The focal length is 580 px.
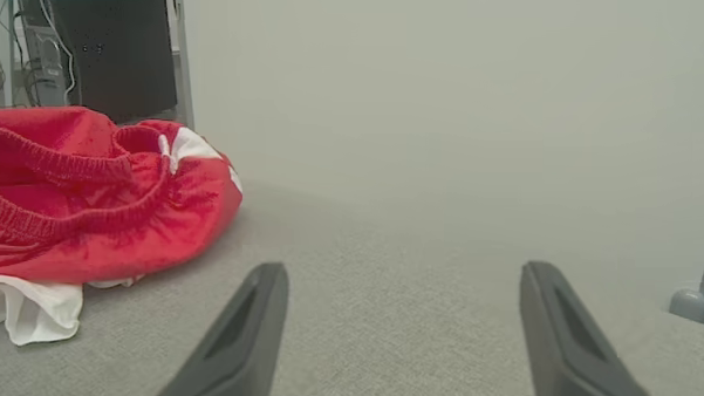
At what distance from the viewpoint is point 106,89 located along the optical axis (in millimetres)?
2162

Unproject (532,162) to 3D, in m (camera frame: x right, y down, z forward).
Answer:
(0.250, -0.049, 0.788)

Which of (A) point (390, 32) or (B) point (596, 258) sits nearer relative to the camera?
(B) point (596, 258)

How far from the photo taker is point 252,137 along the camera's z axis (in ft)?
3.75

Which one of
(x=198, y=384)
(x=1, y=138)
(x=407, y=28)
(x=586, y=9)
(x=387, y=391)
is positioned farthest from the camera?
(x=407, y=28)

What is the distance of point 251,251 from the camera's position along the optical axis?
46.2 centimetres

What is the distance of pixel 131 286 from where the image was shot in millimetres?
406

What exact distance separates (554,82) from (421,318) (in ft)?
1.59

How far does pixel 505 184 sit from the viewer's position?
823mm

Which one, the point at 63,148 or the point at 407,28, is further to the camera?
the point at 407,28

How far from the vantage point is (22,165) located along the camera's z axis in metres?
0.39

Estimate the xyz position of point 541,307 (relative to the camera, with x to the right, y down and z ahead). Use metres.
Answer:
(0.031, 0.018, 0.090)

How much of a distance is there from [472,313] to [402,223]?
0.58 metres

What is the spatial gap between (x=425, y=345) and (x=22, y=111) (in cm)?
31.1

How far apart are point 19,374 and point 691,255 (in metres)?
0.70

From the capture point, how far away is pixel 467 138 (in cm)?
84.3

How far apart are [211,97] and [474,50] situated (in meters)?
0.59

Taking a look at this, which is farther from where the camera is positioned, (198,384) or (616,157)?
(616,157)

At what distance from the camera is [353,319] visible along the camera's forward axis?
0.37m

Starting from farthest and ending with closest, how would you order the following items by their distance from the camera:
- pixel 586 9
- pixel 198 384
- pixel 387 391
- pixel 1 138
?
1. pixel 586 9
2. pixel 1 138
3. pixel 387 391
4. pixel 198 384

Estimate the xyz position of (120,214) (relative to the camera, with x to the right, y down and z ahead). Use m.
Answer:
(-0.159, 0.012, 0.409)

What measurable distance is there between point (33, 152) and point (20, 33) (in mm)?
1937

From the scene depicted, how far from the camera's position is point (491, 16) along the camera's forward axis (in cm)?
77.3
